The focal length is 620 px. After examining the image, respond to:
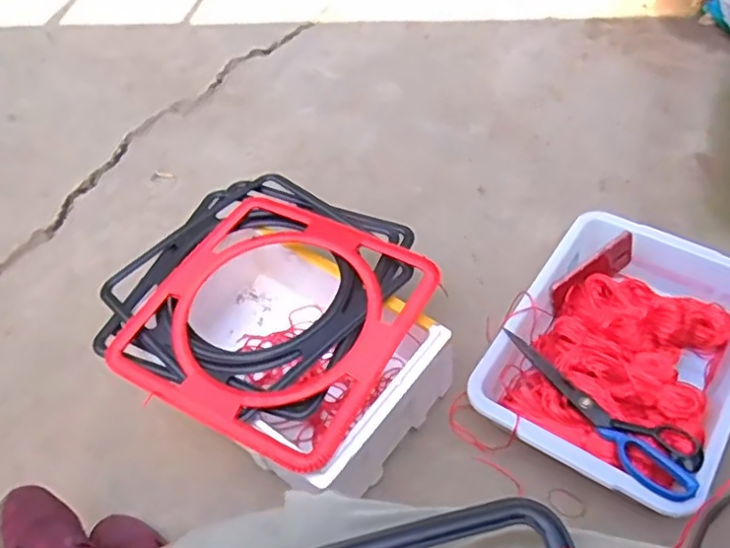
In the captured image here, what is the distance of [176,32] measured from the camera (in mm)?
1708

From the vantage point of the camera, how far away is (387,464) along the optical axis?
2.805 ft

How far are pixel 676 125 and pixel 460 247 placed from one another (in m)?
0.581

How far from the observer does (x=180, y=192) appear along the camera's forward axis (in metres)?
1.279

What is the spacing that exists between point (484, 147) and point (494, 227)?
22.6cm

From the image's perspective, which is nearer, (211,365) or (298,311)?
(211,365)

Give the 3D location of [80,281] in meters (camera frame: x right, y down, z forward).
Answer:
(-0.520, 0.014, 1.162)

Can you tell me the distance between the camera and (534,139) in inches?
50.77

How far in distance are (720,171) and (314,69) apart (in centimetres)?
94.8

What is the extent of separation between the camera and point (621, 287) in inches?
37.36

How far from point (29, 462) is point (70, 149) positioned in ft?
2.574

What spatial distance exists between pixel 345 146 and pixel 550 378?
721 millimetres

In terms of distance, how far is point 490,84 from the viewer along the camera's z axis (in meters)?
1.506

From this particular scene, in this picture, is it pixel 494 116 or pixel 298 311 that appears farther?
pixel 494 116

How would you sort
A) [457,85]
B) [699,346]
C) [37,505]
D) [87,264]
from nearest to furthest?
[37,505]
[699,346]
[87,264]
[457,85]

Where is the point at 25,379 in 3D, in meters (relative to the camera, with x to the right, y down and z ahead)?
(-0.550, 0.172, 1.033)

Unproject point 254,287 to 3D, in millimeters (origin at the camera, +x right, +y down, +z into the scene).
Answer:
(-185, 22, 1059)

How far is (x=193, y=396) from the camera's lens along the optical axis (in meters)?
0.771

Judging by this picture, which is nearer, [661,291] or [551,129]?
[661,291]

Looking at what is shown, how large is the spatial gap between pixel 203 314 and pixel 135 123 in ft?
2.277

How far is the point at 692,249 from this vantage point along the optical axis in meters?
0.951

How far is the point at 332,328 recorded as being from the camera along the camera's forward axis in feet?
2.685

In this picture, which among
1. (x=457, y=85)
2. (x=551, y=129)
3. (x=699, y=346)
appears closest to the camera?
(x=699, y=346)
